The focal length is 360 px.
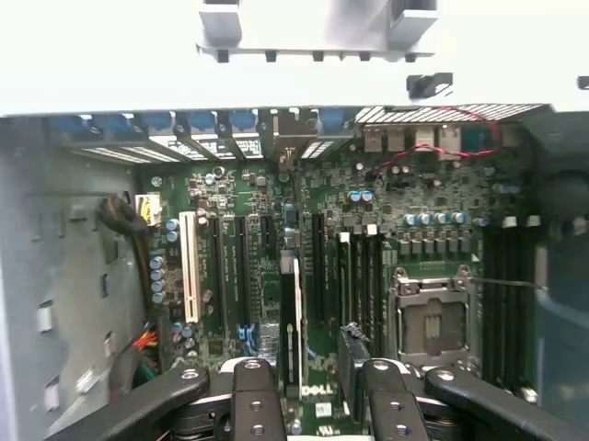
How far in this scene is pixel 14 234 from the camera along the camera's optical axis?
152 mm

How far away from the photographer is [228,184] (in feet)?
0.95

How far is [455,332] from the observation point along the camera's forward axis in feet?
1.00

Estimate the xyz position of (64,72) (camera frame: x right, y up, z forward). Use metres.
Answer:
(-0.085, 0.057, 0.133)

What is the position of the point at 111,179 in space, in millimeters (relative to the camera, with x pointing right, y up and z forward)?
(-124, 31, 245)

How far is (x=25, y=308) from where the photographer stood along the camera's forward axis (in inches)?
6.16

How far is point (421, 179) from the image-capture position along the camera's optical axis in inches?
11.66

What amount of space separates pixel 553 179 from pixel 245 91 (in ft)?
0.87

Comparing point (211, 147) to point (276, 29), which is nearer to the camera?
point (211, 147)

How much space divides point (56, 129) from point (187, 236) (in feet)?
0.41

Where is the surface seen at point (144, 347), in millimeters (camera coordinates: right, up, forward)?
(-108, -89, 260)

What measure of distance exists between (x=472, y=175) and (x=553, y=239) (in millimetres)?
82

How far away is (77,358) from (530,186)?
34.9 cm

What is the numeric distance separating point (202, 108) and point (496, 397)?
0.432 feet

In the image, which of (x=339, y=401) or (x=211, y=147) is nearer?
(x=211, y=147)

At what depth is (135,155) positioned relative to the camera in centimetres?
22.7

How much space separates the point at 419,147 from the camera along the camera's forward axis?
26.2 centimetres

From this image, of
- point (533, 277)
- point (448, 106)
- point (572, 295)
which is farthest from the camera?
point (533, 277)

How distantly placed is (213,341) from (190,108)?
213 mm

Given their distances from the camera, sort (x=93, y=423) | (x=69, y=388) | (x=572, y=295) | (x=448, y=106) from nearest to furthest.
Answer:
(x=93, y=423)
(x=448, y=106)
(x=69, y=388)
(x=572, y=295)

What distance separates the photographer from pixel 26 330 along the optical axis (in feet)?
0.51

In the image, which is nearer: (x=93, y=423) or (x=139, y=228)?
(x=93, y=423)

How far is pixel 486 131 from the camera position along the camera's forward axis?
29.0cm
